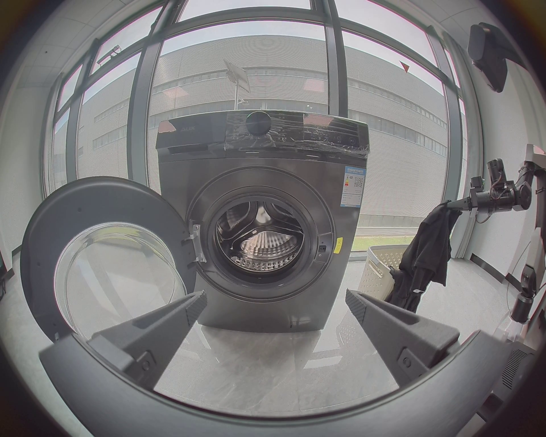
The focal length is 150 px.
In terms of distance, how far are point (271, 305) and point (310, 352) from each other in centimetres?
29.8

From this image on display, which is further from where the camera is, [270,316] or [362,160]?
[270,316]

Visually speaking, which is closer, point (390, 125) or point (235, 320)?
point (235, 320)

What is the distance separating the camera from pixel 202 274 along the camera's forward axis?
1.523 ft

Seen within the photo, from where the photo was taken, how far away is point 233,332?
0.569 metres

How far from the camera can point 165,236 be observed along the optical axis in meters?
0.310

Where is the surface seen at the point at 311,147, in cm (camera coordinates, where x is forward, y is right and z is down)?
(33.0, 9.4, -17.2)

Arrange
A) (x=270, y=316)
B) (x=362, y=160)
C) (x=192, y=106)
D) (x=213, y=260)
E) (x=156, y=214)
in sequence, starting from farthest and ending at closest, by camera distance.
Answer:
(x=192, y=106) → (x=270, y=316) → (x=213, y=260) → (x=362, y=160) → (x=156, y=214)

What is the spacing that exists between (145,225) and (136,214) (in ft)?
0.106

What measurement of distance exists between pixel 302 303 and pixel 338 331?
31.8 cm

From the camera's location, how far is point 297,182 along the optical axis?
36.8 centimetres

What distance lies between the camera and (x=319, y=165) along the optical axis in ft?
1.148

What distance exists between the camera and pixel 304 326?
0.554 meters

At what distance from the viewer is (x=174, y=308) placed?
2.52 inches

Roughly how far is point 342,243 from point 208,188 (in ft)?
1.378

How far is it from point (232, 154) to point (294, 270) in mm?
390

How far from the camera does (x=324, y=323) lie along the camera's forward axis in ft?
1.819

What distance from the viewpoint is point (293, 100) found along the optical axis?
834 mm

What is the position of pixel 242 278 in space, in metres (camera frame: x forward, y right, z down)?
(0.484, -0.104, 0.209)

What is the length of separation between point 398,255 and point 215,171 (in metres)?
1.011

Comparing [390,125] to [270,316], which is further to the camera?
[390,125]

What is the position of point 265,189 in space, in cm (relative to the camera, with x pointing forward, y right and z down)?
(38.0, -1.8, -7.5)

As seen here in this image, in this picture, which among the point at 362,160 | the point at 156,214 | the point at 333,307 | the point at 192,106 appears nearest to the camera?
the point at 156,214
